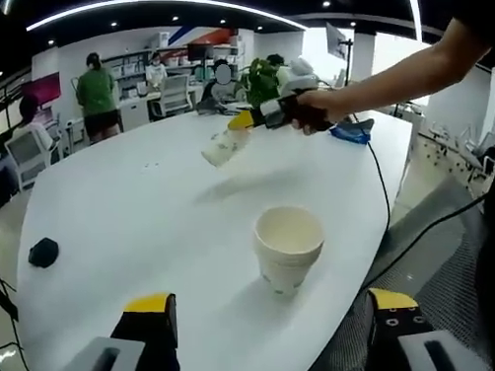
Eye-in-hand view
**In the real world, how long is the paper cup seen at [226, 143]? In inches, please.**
Approximately 3.3 inches.

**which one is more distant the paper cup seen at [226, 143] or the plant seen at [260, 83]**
The plant.

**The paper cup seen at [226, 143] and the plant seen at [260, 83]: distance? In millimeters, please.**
Approximately 503 millimeters.

